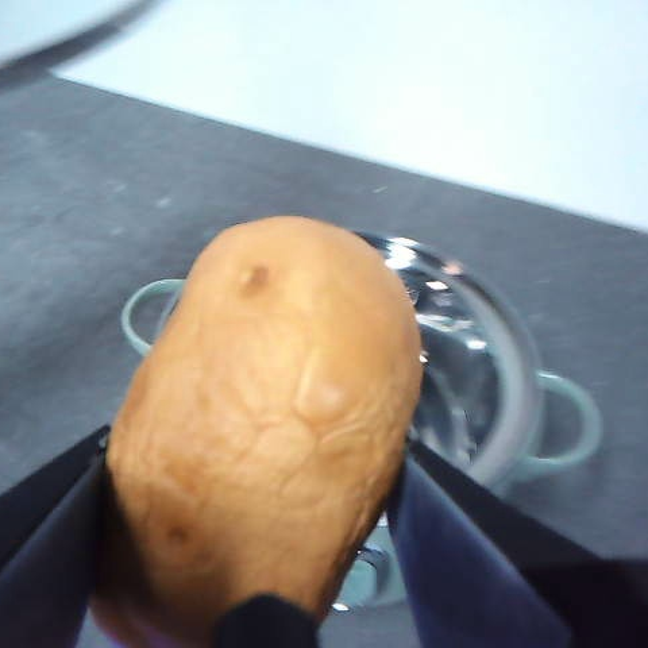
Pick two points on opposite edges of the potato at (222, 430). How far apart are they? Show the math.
Real span ≈ 4.7 cm
Opposite edges: (129, 390), (383, 499)
Apparent span = √((383 - 129)² + (499 - 390)²) = 276 px
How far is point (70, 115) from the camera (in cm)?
86.3
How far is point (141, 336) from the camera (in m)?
0.415
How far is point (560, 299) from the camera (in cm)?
59.4
